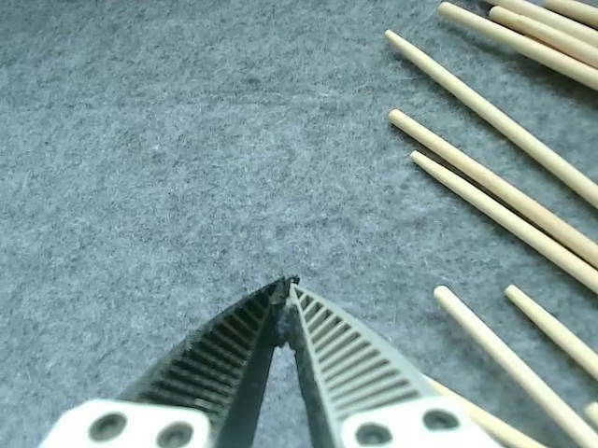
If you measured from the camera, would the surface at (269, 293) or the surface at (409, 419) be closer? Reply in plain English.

The surface at (409, 419) is nearer the lens.

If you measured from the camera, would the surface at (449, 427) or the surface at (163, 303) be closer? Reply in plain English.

The surface at (449, 427) is nearer the lens.

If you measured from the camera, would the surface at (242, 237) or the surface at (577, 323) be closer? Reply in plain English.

The surface at (577, 323) is nearer the lens.

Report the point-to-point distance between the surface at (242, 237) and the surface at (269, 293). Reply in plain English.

About 59 mm.

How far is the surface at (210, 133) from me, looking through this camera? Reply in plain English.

Looks like 204 mm.

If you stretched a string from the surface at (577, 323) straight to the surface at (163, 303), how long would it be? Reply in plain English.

Around 154 mm.

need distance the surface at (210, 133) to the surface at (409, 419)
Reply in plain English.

165 mm

